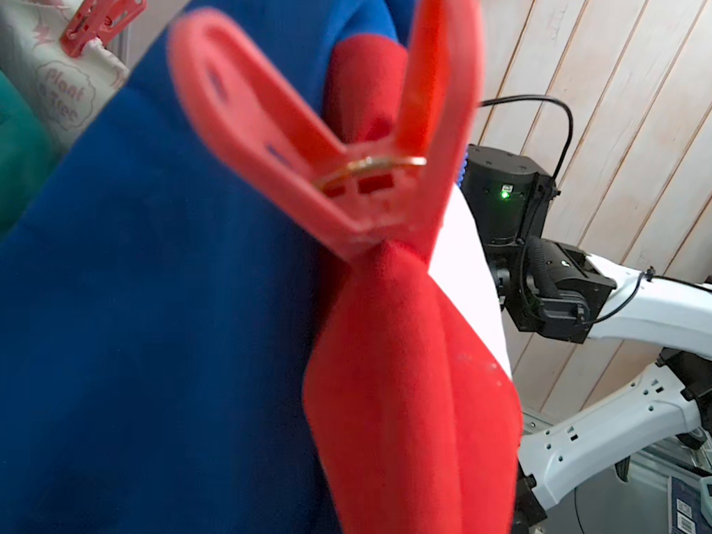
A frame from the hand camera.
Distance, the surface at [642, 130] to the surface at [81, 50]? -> 65.2 cm.
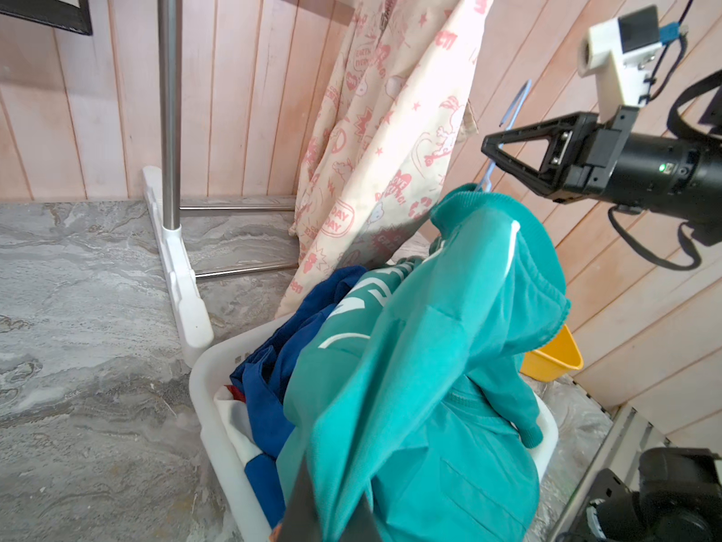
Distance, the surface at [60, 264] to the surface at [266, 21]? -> 48.1 cm.
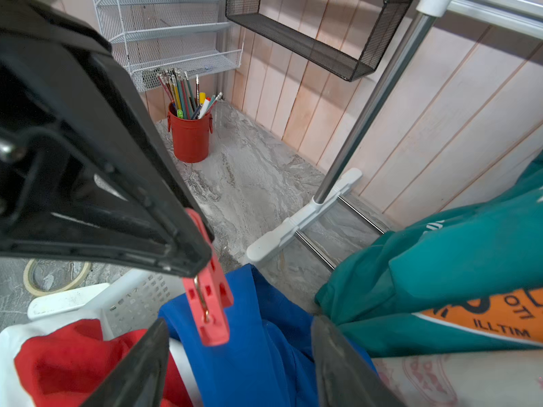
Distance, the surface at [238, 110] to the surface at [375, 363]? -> 74.9 cm.
